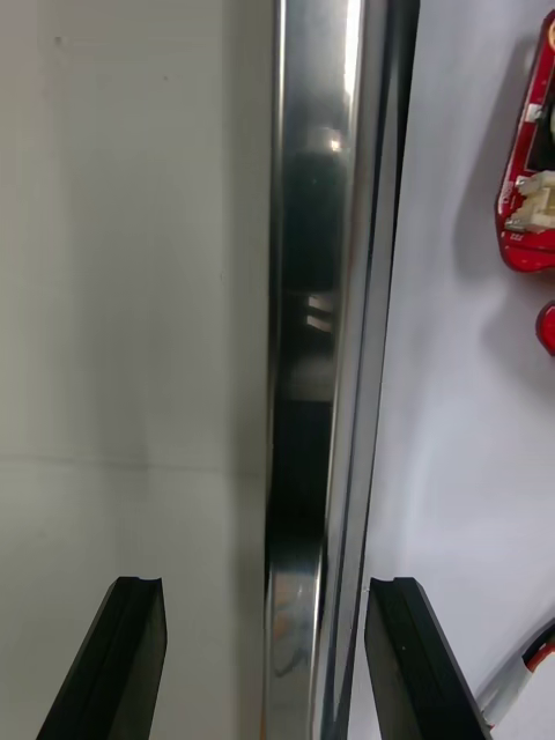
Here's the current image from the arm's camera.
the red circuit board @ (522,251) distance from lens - 0.077 meters
